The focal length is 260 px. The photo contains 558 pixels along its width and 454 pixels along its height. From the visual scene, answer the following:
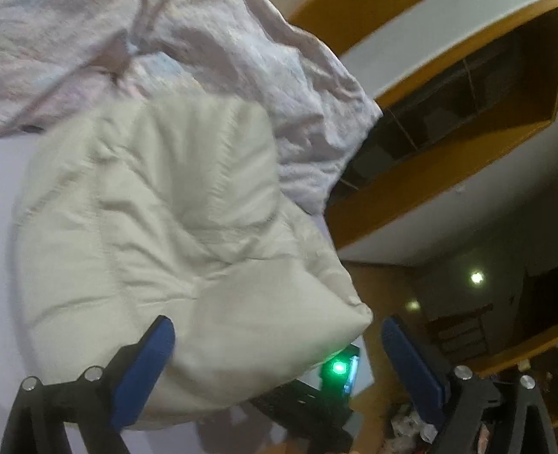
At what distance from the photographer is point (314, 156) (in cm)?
59.7

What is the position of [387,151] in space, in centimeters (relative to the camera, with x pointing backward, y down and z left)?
(-142.7, -45.6, -63.9)

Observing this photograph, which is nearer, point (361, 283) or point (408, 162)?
point (408, 162)

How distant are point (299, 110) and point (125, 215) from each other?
40.7 cm

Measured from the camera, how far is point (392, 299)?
2.887m

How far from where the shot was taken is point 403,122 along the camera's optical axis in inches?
47.48

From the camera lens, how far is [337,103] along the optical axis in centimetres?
53.4

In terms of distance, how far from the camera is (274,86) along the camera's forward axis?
0.416 meters

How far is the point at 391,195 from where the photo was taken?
156.8cm

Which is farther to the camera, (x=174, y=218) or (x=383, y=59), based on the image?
(x=383, y=59)

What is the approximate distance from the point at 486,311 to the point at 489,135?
132.26 inches

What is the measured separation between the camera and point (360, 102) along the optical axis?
0.562 m

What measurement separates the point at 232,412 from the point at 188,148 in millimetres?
338

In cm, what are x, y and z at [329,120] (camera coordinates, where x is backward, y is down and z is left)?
(-54.0, -23.5, -11.0)

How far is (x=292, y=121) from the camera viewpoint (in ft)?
1.560

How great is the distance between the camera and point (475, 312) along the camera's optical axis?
124.13 inches

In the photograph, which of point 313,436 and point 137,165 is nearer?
point 137,165

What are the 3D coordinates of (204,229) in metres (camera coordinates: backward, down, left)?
(-0.159, 0.001, 0.046)

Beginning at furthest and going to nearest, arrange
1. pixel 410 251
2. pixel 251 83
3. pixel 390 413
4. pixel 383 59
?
pixel 410 251 → pixel 390 413 → pixel 383 59 → pixel 251 83

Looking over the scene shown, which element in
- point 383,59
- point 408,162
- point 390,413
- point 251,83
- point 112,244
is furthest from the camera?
point 390,413

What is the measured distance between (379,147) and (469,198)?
87.8cm

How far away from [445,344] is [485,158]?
11.683 ft

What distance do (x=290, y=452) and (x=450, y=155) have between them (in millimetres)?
1659
